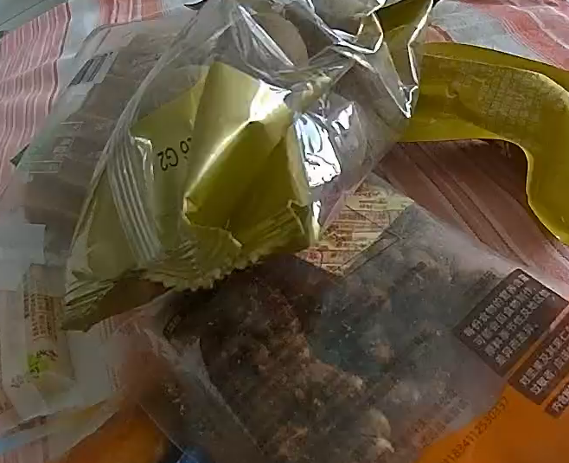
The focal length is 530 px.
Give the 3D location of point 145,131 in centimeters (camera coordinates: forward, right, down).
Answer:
(12.1, -3.3, -2.3)

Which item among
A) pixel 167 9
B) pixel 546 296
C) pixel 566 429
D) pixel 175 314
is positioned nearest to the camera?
pixel 566 429

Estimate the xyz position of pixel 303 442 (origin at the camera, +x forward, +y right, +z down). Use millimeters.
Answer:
(105, 3, 44)

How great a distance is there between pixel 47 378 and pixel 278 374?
8.4 cm

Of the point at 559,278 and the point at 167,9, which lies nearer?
the point at 559,278

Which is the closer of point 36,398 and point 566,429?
point 566,429

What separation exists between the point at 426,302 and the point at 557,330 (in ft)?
0.103

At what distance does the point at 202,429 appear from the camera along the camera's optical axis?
116 millimetres

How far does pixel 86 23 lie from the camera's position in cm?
38.9

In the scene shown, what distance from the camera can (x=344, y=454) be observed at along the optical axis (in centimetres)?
10.1

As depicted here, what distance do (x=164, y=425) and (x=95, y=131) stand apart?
0.110 metres

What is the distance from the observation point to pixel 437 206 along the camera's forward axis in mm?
167

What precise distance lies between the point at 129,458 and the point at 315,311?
6.3cm

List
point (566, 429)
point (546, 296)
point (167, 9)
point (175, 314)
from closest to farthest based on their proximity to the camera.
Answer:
point (566, 429) → point (546, 296) → point (175, 314) → point (167, 9)

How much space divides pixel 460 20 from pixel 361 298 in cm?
19.9

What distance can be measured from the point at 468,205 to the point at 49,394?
5.81 inches

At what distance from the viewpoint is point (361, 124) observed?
140 mm

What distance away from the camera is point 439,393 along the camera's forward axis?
4.15 inches

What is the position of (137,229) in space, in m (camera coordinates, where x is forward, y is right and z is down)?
(0.115, -0.033, -0.001)

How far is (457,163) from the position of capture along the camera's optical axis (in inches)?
7.04

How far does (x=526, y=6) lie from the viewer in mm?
262

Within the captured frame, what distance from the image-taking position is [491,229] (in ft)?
0.508
